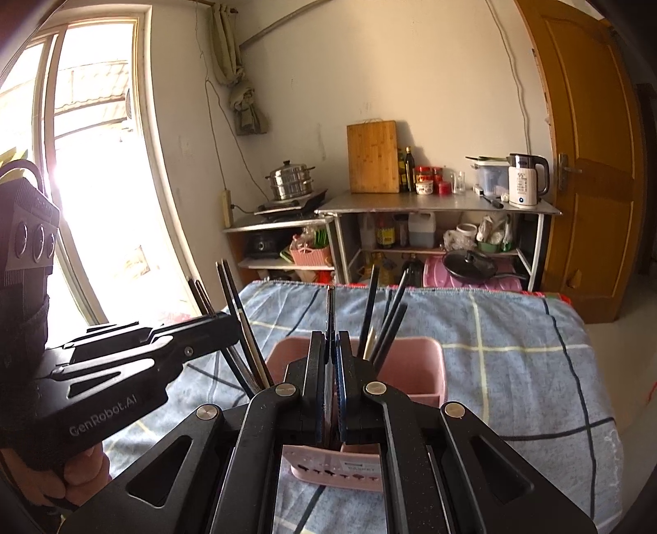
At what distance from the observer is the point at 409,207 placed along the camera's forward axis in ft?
3.56

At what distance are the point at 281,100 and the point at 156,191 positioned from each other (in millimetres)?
1010

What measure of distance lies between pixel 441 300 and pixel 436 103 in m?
1.29

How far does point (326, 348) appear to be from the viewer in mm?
112

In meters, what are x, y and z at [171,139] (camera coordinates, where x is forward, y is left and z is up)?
(1.053, 0.856, 0.752)

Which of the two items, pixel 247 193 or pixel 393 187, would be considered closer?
pixel 393 187

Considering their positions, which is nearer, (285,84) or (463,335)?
(463,335)

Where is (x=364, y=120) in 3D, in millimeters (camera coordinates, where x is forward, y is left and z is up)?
(1314, -231, 945)

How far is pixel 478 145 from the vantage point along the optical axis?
3.651 ft

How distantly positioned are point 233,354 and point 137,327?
7.2cm

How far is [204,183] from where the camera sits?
1.30 metres

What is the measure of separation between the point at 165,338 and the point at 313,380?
7.9cm

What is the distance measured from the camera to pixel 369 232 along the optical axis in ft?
4.92

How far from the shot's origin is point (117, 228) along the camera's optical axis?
94.88 inches

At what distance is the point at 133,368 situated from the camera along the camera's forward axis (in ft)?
0.24

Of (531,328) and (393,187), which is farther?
(393,187)

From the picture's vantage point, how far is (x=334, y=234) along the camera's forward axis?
1.26 metres
